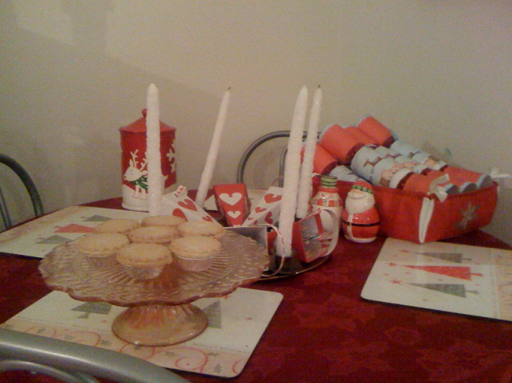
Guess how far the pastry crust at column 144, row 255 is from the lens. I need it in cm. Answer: 82.5
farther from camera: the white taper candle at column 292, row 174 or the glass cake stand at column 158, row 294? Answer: white taper candle
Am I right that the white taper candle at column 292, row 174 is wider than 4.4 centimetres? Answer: No
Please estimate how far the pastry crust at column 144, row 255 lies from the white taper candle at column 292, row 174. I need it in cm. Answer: 27.5
